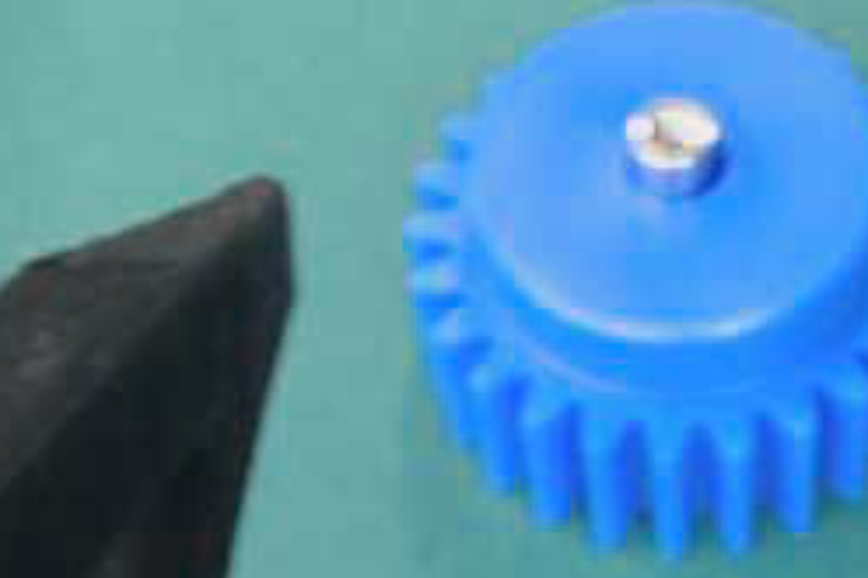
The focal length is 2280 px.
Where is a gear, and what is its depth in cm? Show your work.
Pixel: (677, 243)
Endpoints: (680, 5), (680, 551)
Apparent size = 551 - 5 = 546 px
Real size: about 7.9 cm
Depth = focal length * real size / apparent size = 2280 * 7.9 / 546 = 33.0 cm
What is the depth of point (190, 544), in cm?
13.4
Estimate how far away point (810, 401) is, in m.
0.309
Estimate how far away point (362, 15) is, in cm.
39.0
